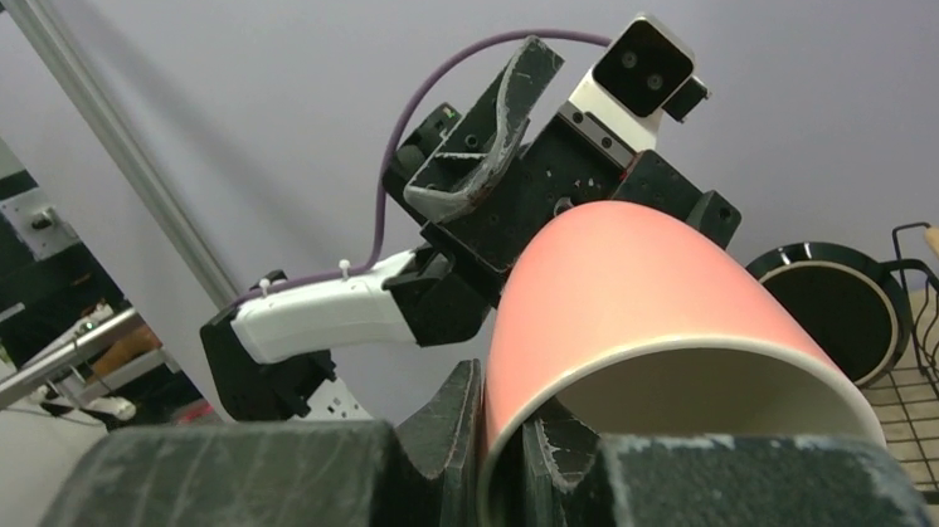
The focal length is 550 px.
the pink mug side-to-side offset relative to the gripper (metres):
right by 0.026
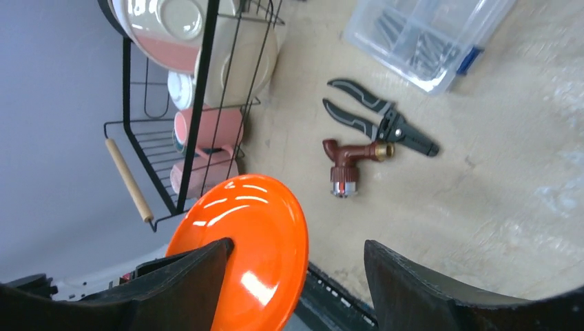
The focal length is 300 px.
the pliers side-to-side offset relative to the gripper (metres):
right by 0.122
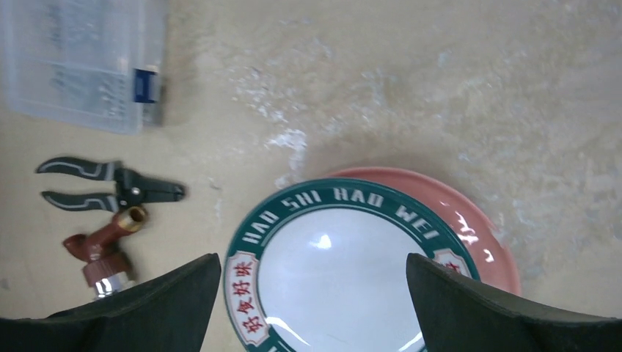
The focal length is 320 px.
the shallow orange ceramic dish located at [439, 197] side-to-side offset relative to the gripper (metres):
right by 0.093
